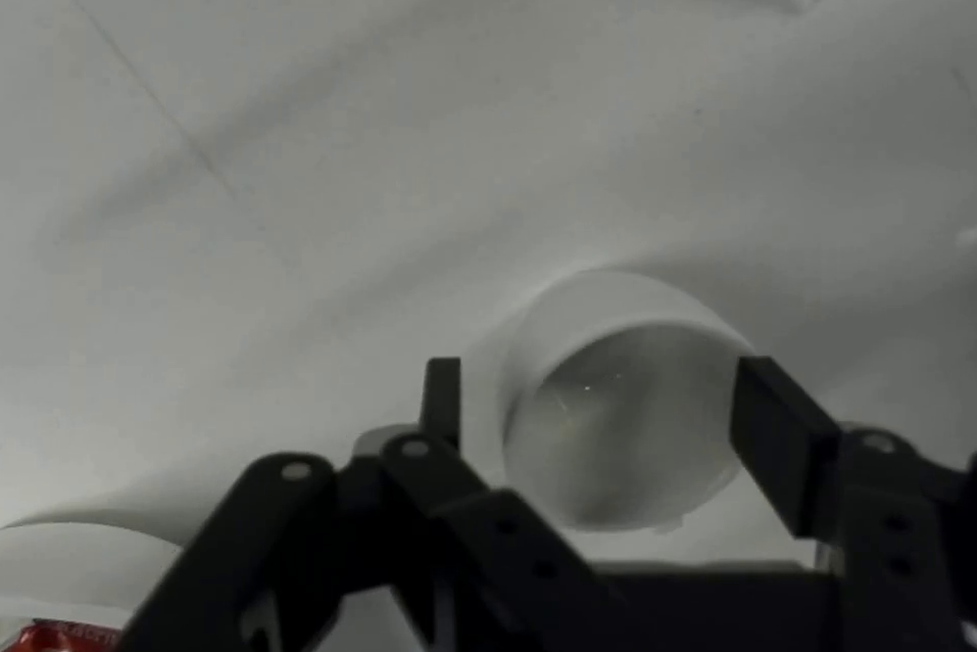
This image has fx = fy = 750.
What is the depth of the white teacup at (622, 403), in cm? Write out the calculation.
True size ~ 7.1 cm
Endpoints: (610, 530), (635, 274)
Apparent size = sqrt((635 - 610)**2 + (530 - 274)**2) = 257 px
Distance = focal length * true size / apparent size = 750 * 7.1 / 257 = 20.7 cm
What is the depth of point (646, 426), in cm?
21.4
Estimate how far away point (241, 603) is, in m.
0.088
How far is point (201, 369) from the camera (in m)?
0.208
